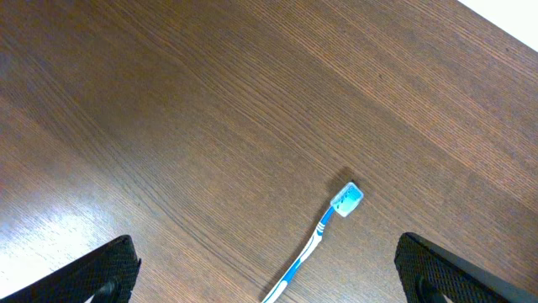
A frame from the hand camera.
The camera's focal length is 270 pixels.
Q: sideways offset the toothbrush vs gripper
(in centimeters)
A: Right by 8.8 centimetres
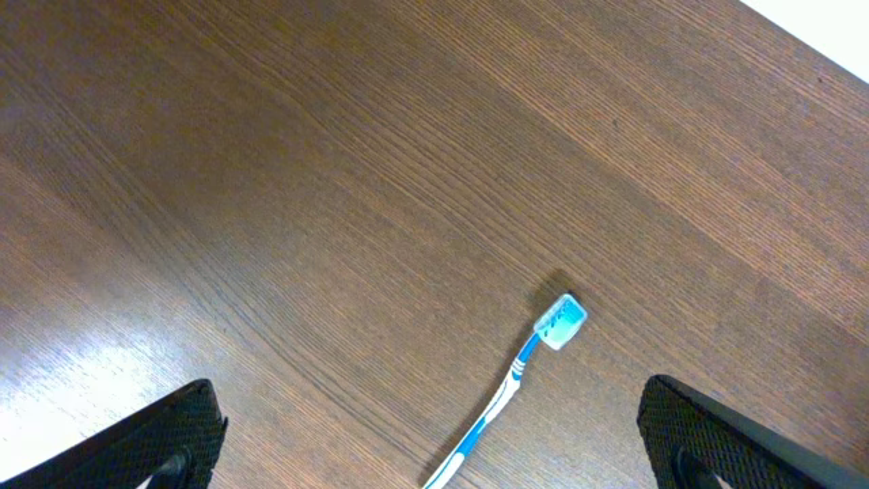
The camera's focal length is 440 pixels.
Q: sideways offset the toothbrush vs gripper
(in centimeters)
A: Right by 8.7 centimetres
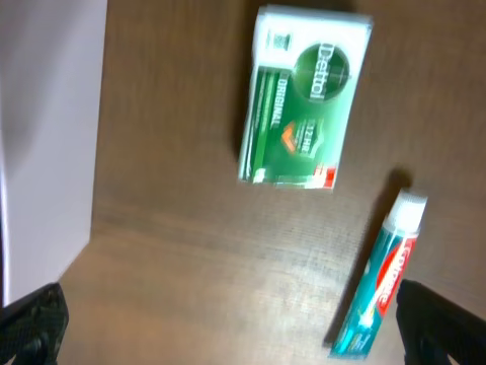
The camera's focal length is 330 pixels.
Q: sideways offset the green soap pack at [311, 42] vs gripper
(in centimeters)
A: Right by 4.2 centimetres
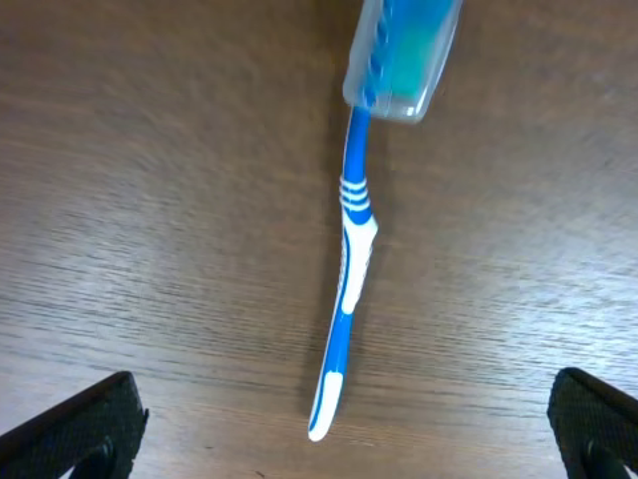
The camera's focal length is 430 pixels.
Q: sideways offset the toothbrush at [407, 27] vs gripper
(in centimeters)
A: Right by 1.4 centimetres
